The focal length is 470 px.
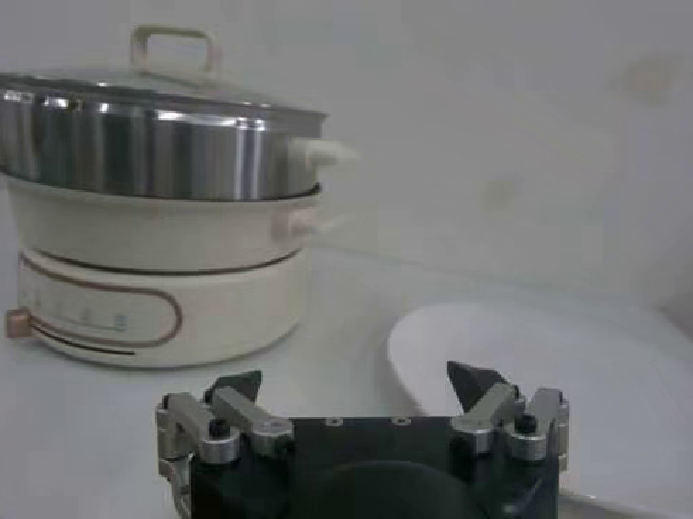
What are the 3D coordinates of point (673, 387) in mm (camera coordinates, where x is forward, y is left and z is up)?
(441, -309, -121)

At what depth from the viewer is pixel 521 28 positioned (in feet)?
2.203

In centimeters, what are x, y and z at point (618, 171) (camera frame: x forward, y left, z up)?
(69.2, -40.1, 13.0)

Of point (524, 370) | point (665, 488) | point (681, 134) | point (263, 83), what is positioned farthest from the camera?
point (263, 83)

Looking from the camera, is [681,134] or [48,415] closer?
[48,415]

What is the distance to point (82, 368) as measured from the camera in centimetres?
38.1

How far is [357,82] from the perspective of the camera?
0.743m

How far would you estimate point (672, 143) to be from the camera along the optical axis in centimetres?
67.1

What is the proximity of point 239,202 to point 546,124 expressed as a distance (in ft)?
1.738

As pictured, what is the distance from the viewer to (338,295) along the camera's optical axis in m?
0.604

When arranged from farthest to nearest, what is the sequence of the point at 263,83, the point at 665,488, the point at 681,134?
1. the point at 263,83
2. the point at 681,134
3. the point at 665,488

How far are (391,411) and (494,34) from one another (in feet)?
1.865

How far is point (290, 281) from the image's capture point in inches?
17.49

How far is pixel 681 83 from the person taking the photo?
653 mm

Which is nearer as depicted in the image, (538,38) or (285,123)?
(285,123)

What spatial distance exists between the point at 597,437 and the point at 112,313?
39.5cm

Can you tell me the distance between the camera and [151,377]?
0.381 metres

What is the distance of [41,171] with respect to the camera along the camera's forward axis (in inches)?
12.79

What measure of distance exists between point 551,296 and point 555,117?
26.5cm

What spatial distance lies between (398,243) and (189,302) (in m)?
0.459

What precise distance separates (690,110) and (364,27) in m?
0.481

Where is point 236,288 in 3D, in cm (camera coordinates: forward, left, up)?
(38.7, 9.2, -2.4)

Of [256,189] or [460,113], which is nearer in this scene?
[256,189]
